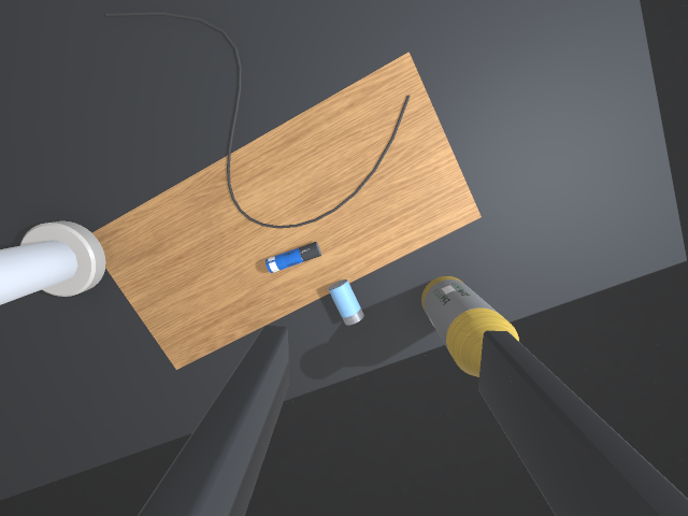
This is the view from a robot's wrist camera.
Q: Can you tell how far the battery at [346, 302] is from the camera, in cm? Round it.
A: The range from the camera to the battery at [346, 302] is 41 cm.
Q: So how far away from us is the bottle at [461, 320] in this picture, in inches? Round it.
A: In camera coordinates, the bottle at [461, 320] has a depth of 12 in.
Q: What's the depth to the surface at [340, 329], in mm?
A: The surface at [340, 329] appears at a camera distance of 442 mm.
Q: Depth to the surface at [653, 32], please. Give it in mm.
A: The z-distance from the camera to the surface at [653, 32] is 1133 mm.
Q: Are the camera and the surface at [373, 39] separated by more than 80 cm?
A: Nope.
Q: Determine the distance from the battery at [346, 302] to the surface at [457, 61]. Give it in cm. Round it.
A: Going straight from the battery at [346, 302] to the surface at [457, 61] covers 29 cm.
